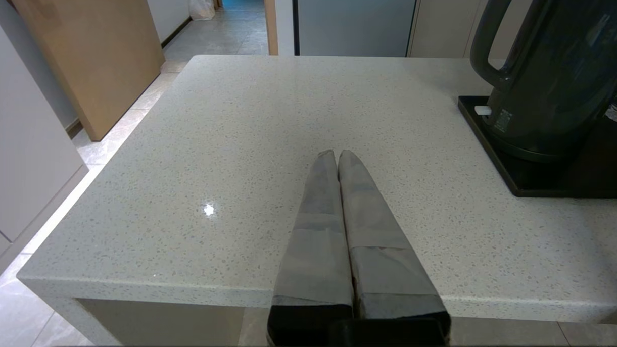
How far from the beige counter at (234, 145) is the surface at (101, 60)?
219 cm
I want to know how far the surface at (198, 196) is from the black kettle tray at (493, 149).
42 cm
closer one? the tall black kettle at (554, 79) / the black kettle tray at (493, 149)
the tall black kettle
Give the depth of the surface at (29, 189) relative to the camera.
156 cm
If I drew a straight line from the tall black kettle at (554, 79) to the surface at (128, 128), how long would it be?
247 cm
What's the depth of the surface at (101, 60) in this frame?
216 cm
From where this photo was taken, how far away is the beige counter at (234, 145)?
51 cm
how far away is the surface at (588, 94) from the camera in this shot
40 cm
